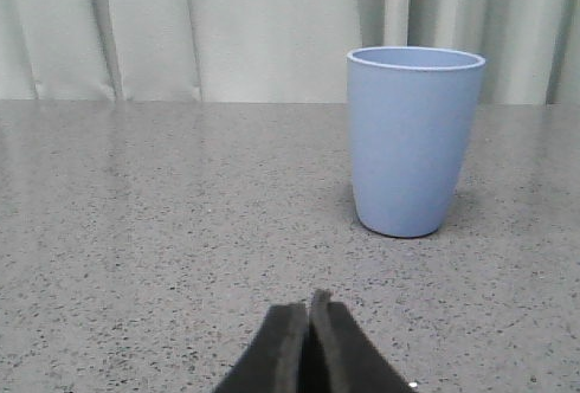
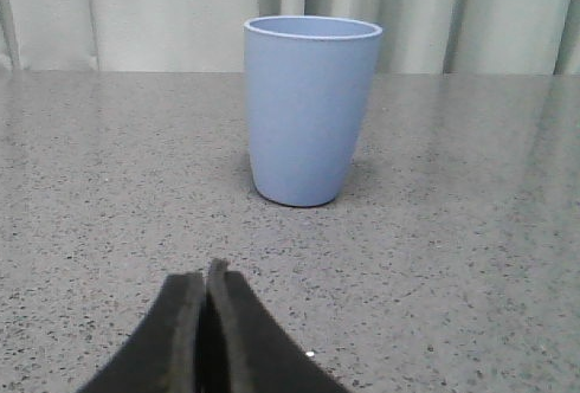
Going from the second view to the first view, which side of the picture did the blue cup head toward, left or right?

right

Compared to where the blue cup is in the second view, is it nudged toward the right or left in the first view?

right

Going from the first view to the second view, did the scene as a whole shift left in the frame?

yes

